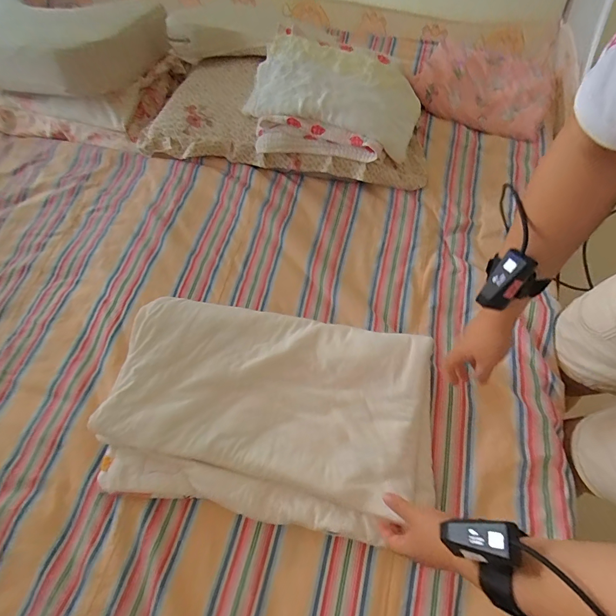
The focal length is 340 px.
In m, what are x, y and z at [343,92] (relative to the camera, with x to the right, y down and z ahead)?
(0.081, -0.485, 0.763)

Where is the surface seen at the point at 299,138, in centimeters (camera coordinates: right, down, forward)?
(-1.9, -39.4, 78.7)

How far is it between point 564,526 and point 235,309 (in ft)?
2.034

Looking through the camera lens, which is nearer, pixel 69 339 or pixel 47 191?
pixel 69 339

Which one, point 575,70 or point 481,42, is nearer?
point 575,70

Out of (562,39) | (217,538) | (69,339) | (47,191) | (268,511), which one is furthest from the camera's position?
(562,39)

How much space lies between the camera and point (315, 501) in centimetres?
52.6

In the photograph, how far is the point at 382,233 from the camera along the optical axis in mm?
805

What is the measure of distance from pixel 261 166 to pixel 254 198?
95 mm

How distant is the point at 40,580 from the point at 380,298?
0.738 metres

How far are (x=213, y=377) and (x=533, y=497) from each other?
0.538 m

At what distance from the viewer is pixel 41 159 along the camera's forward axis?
93.5 cm

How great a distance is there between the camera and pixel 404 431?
0.546 m

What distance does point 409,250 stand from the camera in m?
0.757

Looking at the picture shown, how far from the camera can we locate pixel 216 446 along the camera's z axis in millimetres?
547

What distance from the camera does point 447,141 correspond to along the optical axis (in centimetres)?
89.7

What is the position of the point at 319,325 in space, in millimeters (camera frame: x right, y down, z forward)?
(22, 33, 636)

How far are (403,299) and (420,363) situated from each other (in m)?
0.163

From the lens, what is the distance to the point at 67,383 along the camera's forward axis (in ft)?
2.159

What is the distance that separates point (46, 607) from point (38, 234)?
750mm

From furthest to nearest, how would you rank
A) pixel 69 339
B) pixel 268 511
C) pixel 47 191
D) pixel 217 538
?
1. pixel 47 191
2. pixel 69 339
3. pixel 217 538
4. pixel 268 511

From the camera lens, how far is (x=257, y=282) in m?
0.742

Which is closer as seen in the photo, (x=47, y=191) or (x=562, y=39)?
(x=47, y=191)
